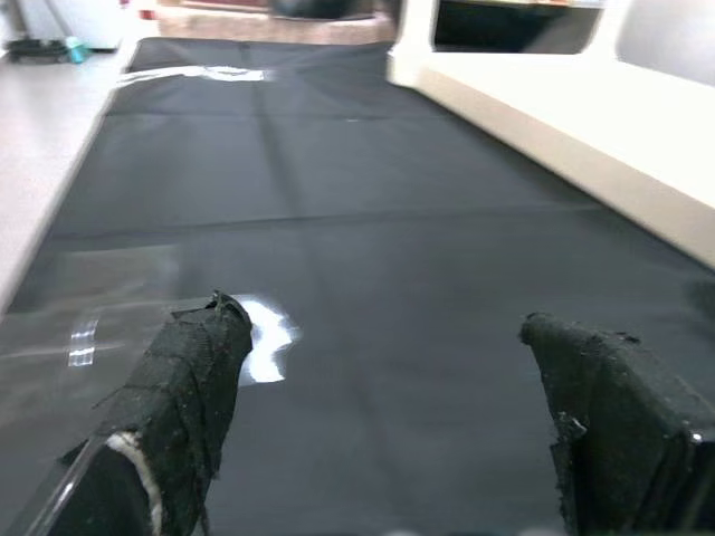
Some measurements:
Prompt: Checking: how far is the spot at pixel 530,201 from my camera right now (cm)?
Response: It's 35.7 cm away.

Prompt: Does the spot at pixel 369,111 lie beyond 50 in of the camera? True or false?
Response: false

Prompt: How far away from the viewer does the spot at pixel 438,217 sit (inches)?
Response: Depth: 12.8 in.

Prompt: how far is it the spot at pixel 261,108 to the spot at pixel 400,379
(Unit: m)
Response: Approximately 0.368 m.

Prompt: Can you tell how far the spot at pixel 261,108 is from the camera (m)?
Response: The camera is 0.474 m from the spot at pixel 261,108.

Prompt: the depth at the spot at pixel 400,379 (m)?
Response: Depth: 0.203 m.

